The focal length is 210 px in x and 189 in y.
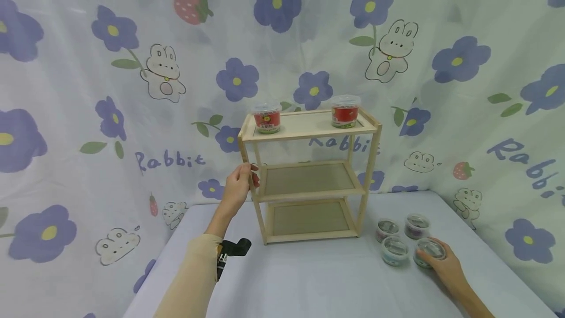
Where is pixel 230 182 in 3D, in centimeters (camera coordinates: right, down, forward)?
(-13.4, 5.8, 44.9)

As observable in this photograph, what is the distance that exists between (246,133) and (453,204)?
32.12 inches

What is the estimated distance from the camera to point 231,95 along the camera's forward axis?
1.944 feet

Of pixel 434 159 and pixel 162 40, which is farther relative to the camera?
pixel 434 159

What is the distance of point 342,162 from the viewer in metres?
0.706

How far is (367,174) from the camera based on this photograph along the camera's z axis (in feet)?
1.708

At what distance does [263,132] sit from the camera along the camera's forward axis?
46.0cm

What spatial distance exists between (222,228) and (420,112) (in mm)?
664

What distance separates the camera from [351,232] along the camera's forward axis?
0.663 metres

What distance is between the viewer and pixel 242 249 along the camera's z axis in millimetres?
398

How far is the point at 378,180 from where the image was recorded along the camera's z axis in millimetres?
787

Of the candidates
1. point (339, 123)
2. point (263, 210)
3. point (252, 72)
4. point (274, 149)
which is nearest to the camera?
point (339, 123)

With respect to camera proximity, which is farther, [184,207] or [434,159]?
[184,207]

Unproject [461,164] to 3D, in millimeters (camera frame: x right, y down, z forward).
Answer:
(560, 22, 677)

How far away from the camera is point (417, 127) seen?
67.1 cm

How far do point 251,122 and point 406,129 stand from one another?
515mm

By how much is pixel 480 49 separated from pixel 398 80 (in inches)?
7.47

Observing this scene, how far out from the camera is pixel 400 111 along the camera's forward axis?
0.608m

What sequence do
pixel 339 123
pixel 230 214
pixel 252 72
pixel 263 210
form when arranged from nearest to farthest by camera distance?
pixel 230 214, pixel 339 123, pixel 252 72, pixel 263 210

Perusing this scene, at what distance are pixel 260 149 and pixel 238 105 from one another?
16.7 cm

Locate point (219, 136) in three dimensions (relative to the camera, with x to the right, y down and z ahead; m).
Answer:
(-0.241, -0.083, 0.683)

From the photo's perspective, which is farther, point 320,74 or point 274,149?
point 274,149

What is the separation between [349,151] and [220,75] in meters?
0.451
